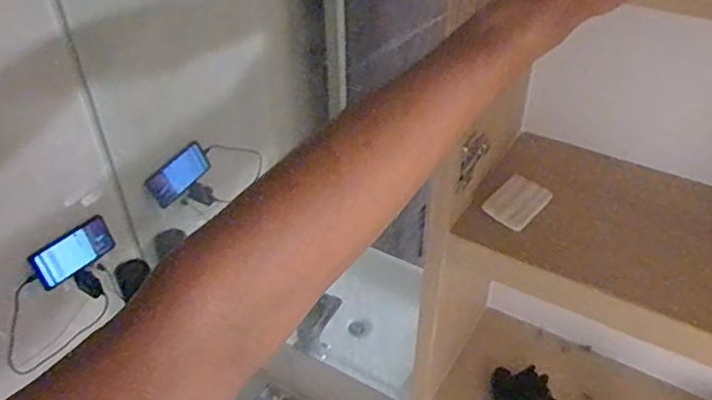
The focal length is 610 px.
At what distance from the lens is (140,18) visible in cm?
123.5

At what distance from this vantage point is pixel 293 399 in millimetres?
1328

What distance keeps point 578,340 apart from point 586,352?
0.062 ft

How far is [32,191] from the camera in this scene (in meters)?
1.14

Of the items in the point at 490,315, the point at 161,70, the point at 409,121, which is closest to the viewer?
the point at 409,121

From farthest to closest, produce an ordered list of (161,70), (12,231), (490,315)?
(161,70), (12,231), (490,315)

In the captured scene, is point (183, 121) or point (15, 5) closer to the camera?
point (15, 5)

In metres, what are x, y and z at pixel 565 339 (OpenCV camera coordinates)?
(0.296, 0.197, 0.862)

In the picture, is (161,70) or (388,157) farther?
(161,70)

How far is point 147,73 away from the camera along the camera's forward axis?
134.2cm

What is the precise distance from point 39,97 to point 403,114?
0.98 metres

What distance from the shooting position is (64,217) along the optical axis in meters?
1.21

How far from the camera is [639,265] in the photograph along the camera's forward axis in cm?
60.8

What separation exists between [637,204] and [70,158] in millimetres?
1006

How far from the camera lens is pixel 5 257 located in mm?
1139

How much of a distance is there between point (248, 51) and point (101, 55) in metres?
0.43

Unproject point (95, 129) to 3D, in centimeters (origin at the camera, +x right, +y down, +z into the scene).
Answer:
(-51.3, -13.8, 121.6)

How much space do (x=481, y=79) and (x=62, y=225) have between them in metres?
1.08

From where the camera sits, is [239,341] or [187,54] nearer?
[239,341]

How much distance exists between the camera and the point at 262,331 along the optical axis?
312 millimetres

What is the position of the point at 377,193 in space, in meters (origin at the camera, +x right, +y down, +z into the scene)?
(0.012, -0.003, 0.328)

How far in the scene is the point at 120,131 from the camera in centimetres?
135.3

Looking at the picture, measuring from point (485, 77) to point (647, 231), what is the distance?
35.0 centimetres
